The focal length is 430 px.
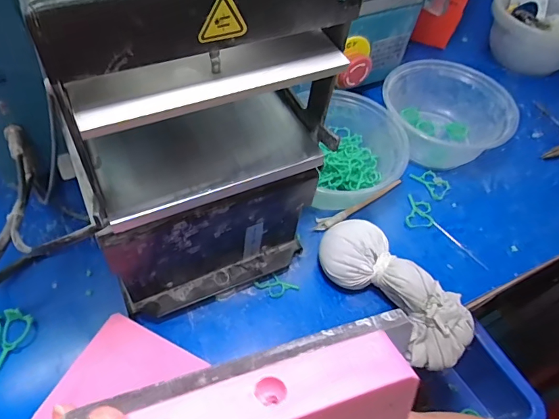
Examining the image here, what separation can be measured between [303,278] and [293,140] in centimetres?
15.0

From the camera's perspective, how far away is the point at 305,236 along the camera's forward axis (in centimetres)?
41.2

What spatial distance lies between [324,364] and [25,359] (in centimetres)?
29.4

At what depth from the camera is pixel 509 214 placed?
45.2 cm

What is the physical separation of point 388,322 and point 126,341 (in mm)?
219

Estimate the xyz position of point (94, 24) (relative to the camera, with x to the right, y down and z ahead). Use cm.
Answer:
(-6.7, -6.7, 15.1)

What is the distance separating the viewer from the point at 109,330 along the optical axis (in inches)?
12.56

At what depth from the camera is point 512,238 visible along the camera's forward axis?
0.43 metres

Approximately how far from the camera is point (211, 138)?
0.27m

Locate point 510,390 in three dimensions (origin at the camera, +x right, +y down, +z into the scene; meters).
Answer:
(0.221, 0.173, 0.422)

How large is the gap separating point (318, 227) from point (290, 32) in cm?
23.9

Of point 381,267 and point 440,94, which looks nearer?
point 381,267

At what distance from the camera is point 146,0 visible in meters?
0.15

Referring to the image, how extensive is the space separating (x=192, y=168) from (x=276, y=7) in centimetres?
10.8

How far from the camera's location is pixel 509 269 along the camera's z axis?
41.2cm

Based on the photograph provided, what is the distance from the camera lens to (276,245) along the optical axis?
0.38 m

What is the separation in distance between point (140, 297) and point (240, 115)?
0.540ft

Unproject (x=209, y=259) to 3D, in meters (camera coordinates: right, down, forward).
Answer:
(-0.056, 0.040, 0.342)

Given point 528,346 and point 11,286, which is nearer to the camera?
point 11,286

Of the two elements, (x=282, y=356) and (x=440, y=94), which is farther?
(x=440, y=94)

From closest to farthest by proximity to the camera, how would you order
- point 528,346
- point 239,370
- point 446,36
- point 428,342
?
point 239,370 < point 428,342 < point 446,36 < point 528,346

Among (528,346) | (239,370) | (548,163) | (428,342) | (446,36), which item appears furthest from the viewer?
(528,346)

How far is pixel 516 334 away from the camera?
3.677 ft
